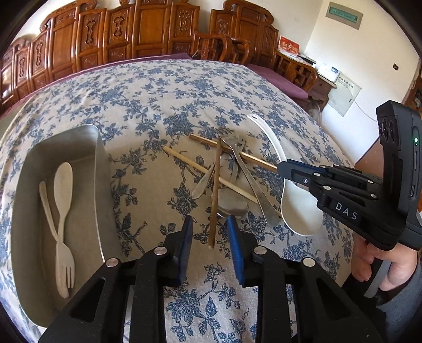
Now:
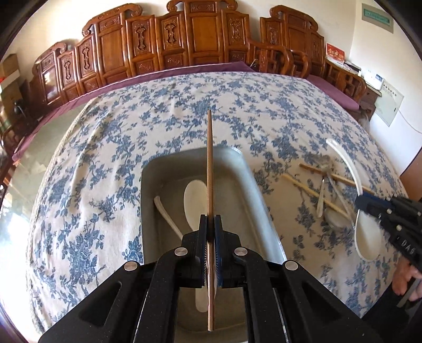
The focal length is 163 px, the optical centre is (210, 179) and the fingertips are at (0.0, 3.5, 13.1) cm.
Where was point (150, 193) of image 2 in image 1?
[34, 178]
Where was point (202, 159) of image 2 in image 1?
[73, 141]
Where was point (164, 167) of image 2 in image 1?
[48, 154]
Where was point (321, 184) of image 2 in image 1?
[217, 160]
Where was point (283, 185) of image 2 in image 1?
[161, 163]
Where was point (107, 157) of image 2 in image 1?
[25, 151]
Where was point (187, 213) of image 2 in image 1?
[56, 196]
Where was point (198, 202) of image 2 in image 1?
[67, 185]
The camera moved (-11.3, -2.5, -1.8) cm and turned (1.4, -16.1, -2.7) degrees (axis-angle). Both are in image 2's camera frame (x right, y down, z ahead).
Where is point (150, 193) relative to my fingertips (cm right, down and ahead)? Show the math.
Same point in image 1: (34, 178)
Lens distortion: too large to triangulate
Estimated depth ≈ 18.6 cm
Right of the camera ≈ -7.3 cm
Down from the camera ≈ 1.7 cm
From the fingertips = (right, down, depth) - fingertips = (-7.3, 1.7, 18.6) - (0.0, 3.5, 13.1) = (-7.3, -1.8, 5.5) cm
Would the fingertips close on that exact spot? no
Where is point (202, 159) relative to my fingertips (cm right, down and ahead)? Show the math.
Same point in image 1: (73, 141)
Lens distortion: too large to triangulate
Estimated depth ≈ 20.7 cm
Right of the camera = (x - centre x) × depth / focal length = (202 - 210) × 20.7 / 163 = -1.0 cm
Down from the camera = (y - centre y) × depth / focal length = (159 - 179) × 20.7 / 163 = -2.5 cm
From the fingertips = (right, down, depth) - fingertips = (-1.0, -2.5, 20.7) - (0.0, 3.5, 13.1) = (-1.0, -6.0, 7.6) cm
Would the fingertips close on that exact spot? no
